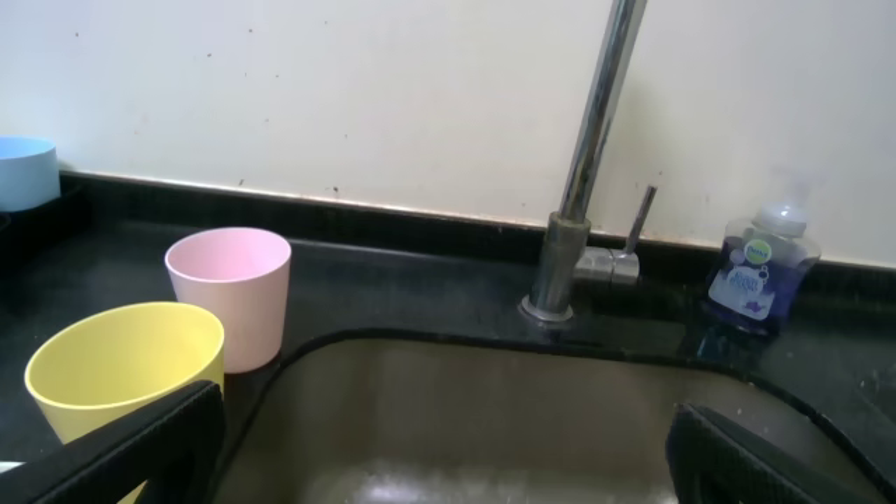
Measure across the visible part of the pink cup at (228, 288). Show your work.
Actual size: about 10.1 cm
Endpoints: (228, 228), (228, 371)
Size in the image = 371 - 228 = 143 px
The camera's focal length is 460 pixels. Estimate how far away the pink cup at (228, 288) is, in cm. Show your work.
Depth = focal length * actual size / size in the image = 460 * 10.1 / 143 = 32.5 cm
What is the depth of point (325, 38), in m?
0.47
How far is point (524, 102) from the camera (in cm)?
48.5
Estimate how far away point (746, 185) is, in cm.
50.6
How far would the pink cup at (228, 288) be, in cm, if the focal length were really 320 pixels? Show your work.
Depth = focal length * actual size / size in the image = 320 * 10.1 / 143 = 22.6 cm
